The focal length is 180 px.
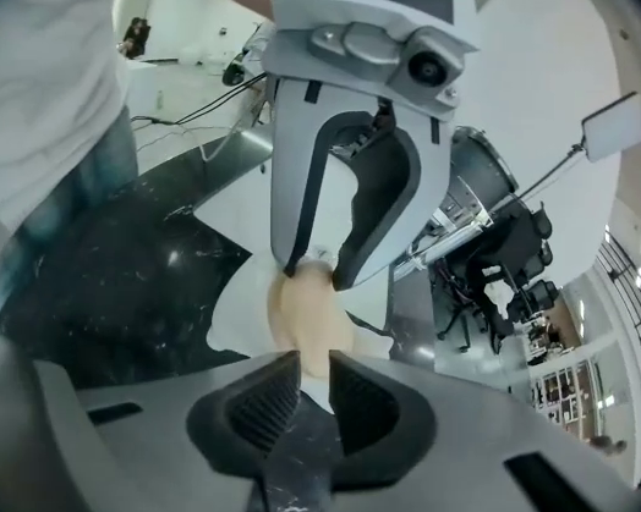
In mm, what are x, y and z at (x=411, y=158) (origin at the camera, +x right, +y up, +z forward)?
(59, 63, 105)

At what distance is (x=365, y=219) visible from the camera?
0.126m

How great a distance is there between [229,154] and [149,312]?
0.280 m

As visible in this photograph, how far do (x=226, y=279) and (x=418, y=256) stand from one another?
14.66 inches

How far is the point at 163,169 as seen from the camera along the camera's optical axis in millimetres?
197

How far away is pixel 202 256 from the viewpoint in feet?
0.562

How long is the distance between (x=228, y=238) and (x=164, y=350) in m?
0.132

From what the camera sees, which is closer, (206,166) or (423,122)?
(423,122)

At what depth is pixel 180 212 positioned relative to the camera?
0.182 m

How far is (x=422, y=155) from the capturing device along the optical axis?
103mm

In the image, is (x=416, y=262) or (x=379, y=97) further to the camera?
(x=416, y=262)

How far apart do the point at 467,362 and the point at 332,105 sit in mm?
2138

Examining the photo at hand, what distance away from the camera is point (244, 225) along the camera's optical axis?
226 millimetres

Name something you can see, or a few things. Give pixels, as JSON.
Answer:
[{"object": "soap", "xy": [303, 317]}]

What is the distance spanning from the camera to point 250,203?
25.2 centimetres

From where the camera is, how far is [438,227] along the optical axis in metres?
0.347

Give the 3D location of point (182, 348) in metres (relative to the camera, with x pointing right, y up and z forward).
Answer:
(-0.114, -0.078, 0.121)

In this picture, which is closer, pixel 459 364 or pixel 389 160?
pixel 389 160
